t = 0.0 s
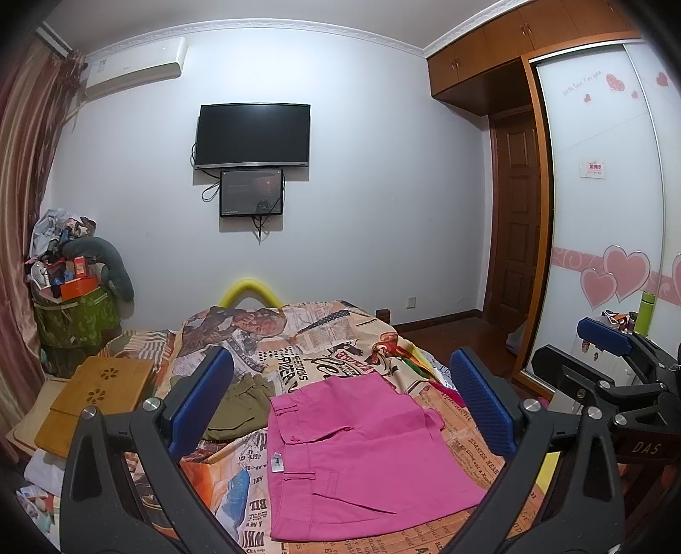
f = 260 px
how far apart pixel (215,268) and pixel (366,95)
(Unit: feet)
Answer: 5.3 feet
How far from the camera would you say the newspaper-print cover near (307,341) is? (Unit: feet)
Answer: 2.8 feet
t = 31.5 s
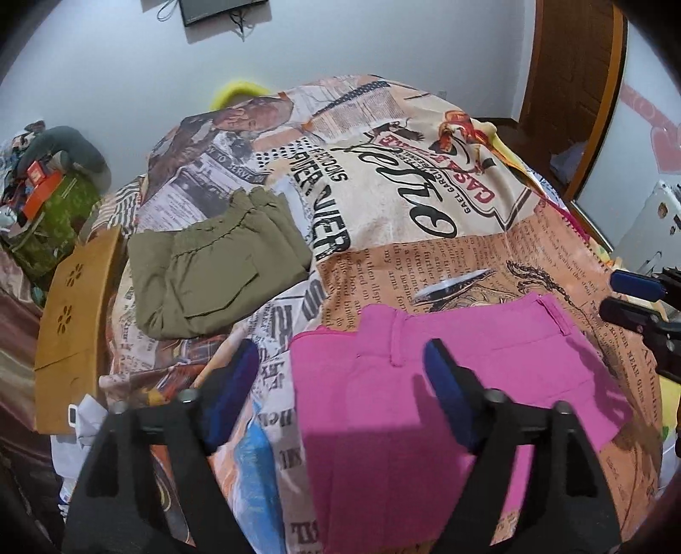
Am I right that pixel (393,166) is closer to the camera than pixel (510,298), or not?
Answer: nope
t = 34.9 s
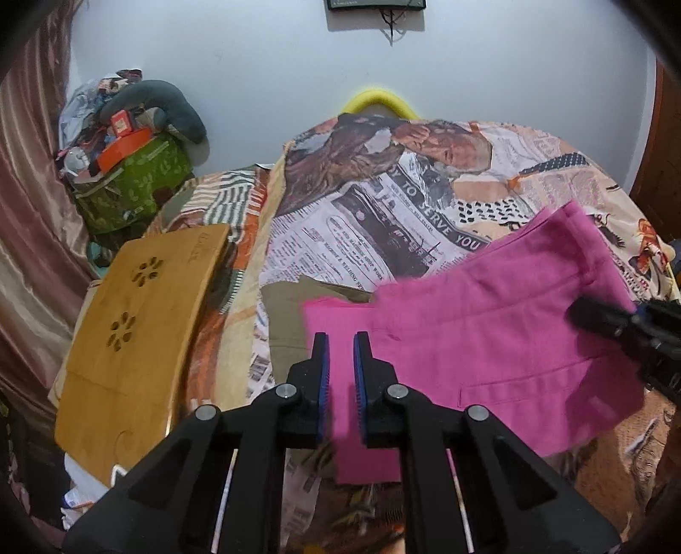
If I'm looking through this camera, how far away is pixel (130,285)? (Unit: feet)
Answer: 1.2 feet
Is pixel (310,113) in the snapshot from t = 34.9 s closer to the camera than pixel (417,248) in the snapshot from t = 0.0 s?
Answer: yep
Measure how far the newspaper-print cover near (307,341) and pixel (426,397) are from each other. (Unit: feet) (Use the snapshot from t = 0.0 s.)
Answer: 1.5 feet
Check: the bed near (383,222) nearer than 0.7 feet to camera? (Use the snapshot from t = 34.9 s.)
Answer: nope
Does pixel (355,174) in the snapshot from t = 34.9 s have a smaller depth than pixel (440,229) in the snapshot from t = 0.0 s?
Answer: yep
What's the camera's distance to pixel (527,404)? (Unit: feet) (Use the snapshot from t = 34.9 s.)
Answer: 0.4 feet
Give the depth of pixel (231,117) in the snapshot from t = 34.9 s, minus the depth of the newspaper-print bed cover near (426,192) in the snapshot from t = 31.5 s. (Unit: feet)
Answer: 2.3 feet
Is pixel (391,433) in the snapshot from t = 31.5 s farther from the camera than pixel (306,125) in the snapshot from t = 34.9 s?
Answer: nope
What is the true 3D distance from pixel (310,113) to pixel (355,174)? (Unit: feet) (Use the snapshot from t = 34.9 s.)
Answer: 2.9 feet
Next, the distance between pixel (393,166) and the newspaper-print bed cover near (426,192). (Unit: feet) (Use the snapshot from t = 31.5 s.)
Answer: 0.2 feet
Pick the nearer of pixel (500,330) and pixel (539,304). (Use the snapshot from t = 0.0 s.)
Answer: pixel (539,304)
